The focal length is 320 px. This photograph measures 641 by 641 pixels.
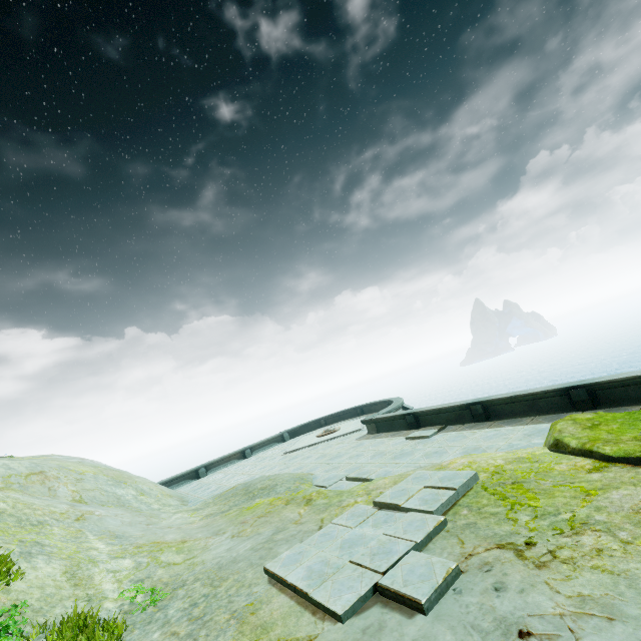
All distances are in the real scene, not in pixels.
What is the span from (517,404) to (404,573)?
1022 cm

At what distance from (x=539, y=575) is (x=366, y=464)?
964 cm

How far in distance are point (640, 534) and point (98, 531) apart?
38.6ft

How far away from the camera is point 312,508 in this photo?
8352mm

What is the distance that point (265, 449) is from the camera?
27.1m

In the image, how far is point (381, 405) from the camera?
88.6 feet

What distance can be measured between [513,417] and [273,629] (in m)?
11.5

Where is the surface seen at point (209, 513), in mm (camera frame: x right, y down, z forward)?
(-3885, 6768, 11250)

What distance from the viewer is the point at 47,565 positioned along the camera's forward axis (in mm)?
6598

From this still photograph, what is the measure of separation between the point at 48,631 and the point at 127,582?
162cm

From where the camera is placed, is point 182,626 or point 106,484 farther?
point 106,484

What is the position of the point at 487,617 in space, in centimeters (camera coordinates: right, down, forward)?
(179, 319, 344)

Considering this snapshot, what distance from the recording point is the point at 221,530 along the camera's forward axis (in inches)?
352

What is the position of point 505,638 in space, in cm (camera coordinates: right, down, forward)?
(181, 312, 314)

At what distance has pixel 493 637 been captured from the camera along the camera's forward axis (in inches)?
126

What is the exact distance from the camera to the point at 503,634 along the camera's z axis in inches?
126

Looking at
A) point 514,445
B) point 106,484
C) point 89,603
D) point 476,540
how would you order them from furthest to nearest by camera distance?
point 106,484 > point 514,445 > point 89,603 > point 476,540

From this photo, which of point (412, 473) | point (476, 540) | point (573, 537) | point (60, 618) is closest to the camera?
point (573, 537)

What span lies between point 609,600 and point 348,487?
815 centimetres

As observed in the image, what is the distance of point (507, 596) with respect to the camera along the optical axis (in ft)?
11.9

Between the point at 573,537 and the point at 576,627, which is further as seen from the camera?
the point at 573,537

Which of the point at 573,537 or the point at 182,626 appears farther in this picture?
the point at 182,626

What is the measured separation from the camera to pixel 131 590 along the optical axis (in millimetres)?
6215
